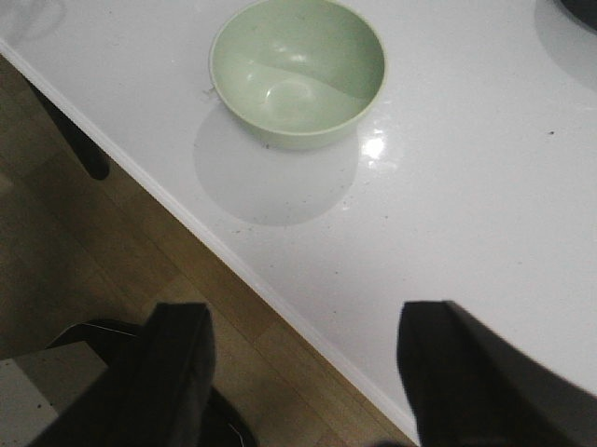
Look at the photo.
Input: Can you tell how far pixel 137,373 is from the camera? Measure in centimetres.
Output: About 8.4 centimetres.
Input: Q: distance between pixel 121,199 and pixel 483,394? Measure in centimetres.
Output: About 121.2 centimetres.
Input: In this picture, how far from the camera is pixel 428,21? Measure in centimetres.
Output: About 44.6 centimetres.
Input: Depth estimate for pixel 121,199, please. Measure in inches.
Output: About 46.9 inches.
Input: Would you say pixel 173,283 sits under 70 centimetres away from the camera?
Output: No.
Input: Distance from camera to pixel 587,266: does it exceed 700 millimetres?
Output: No.
